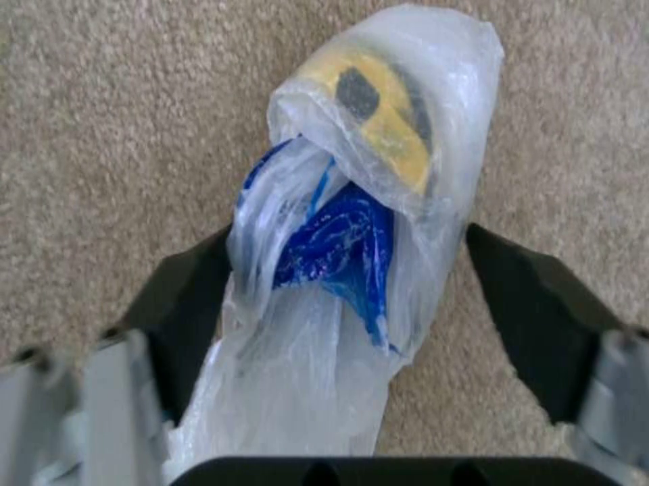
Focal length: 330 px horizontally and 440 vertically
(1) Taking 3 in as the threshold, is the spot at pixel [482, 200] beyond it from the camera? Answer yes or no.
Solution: Yes.
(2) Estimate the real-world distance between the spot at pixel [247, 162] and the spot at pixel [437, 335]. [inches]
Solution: Approximately 4.0 in.
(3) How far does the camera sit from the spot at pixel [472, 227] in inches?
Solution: Approximately 5.1 in.
